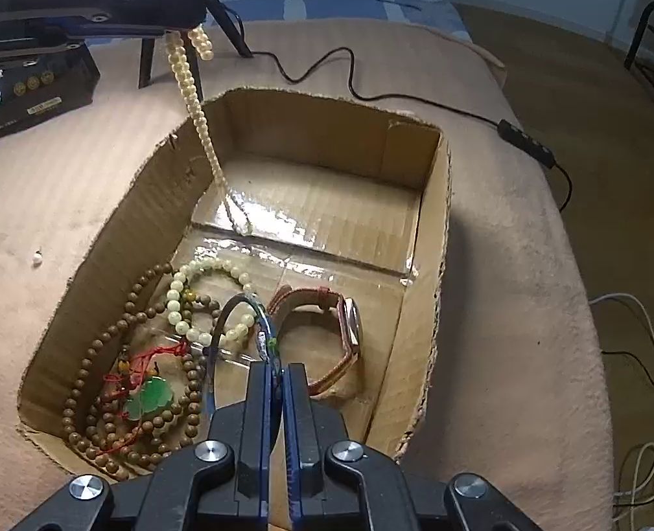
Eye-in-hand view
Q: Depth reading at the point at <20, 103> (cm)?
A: 33.4
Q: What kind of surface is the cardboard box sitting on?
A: A soft, pale pinkish-beige cloth
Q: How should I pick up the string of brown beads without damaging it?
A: Lift it gently and slowly, making sure it isn't tangled with the other pieces so the string doesn't snap.
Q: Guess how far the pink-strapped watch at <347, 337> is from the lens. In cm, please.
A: 20.7
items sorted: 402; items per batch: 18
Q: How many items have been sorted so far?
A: So far, 402 items have been sorted.
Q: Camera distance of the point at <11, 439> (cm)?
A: 18.5
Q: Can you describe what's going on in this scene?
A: An open cardboard box holds some jewelry, including brown beads, a pale green beaded bracelet, a green pendant with red cord and a watch. A dark gripper reaches in from the bottom around a bluish bangle, while a strand of cream-colored beads hangs down into the box from another dark device at the top.
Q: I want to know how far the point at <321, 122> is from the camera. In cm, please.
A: 27.3
